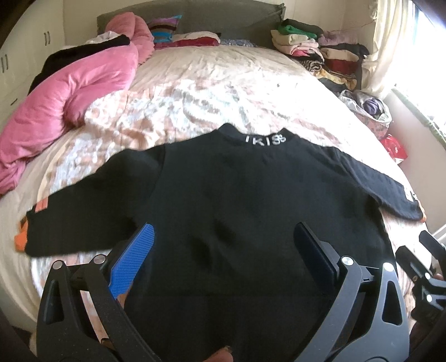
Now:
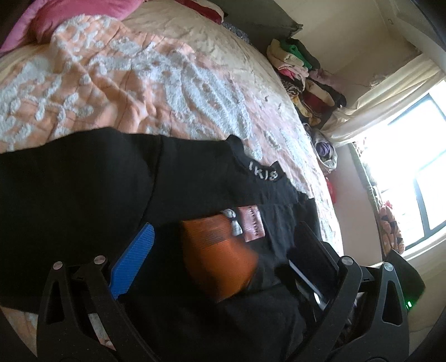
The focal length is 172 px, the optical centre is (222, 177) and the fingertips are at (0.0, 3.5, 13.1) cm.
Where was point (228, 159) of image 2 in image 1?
[220, 141]
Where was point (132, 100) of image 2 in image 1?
[145, 133]
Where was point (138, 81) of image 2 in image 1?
[149, 121]
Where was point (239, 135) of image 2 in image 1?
[241, 122]
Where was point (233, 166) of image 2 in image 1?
[226, 143]
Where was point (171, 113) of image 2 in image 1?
[175, 130]
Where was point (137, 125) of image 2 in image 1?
[151, 145]
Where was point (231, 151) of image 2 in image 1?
[221, 135]
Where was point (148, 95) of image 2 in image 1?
[158, 126]
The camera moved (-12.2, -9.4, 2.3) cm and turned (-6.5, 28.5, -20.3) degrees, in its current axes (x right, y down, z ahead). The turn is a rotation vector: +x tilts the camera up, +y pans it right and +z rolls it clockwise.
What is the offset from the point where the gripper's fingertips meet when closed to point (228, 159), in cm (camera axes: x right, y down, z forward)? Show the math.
In image 1: (220, 141)
Lens distortion: small
Corrected for the turn = (220, 141) rotated by (6.5, -28.5, 20.3) degrees = (146, 99)
Disparity in x = 146 - 228 = -82 px
Pixels from centre = 146 - 222 = -76 px
Depth = (focal length * move right - pixels from centre * move ahead) / disparity = (172 * (-12.2) - (-76) * 2.3) / (-82) = (-2098.4 - (-174.8)) / (-82) = -1923.6 / (-82) = 23.5 cm
Right of the camera = (x - centre x) * depth / focal length = (228 - 222) * 23.5 / 172 = 0.8 cm
Down from the camera = (y - centre y) * depth / focal length = (159 - 177) * 23.5 / 172 = -2.5 cm
From the fingertips = (right, down, depth) - fingertips = (0.8, -2.5, 23.5) - (0.0, 3.5, 13.1) = (0.8, -6.0, 10.4) cm
Between the fingers? no
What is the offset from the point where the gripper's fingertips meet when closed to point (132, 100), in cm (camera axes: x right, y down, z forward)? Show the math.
In image 1: (145, 133)
Lens distortion: noticeable, but triangulation still works here
Corrected for the turn = (145, 133) rotated by (6.5, -28.5, 20.3) degrees = (31, 27)
Disparity in x = 31 - 132 = -101 px
Pixels from centre = 31 - 222 = -191 px
Depth = (focal length * move right - pixels from centre * move ahead) / disparity = (172 * (-12.2) - (-191) * 2.3) / (-101) = (-2098.4 - (-439.3)) / (-101) = -1659.1 / (-101) = 16.4 cm
Right of the camera: about -10.3 cm
Down from the camera: about -8.8 cm
From the fingertips = (right, down, depth) - fingertips = (-10.3, -8.8, 16.4) - (0.0, 3.5, 13.1) = (-10.3, -12.3, 3.3) cm
Between the fingers? no
